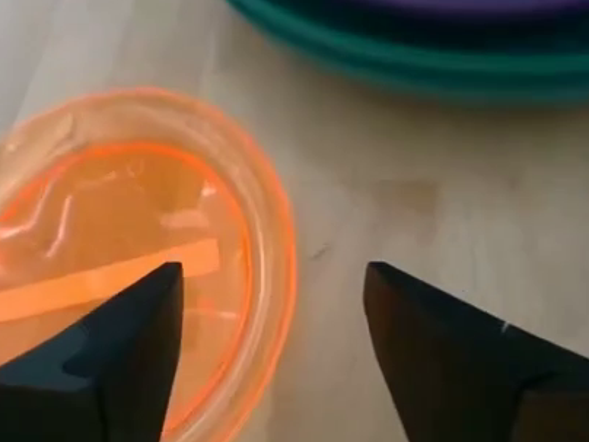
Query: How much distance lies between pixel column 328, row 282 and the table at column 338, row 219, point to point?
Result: 0.9 in
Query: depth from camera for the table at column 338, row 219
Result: 6.4 in
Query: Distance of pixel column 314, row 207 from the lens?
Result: 6.5 in
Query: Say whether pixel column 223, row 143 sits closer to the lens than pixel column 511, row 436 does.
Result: no
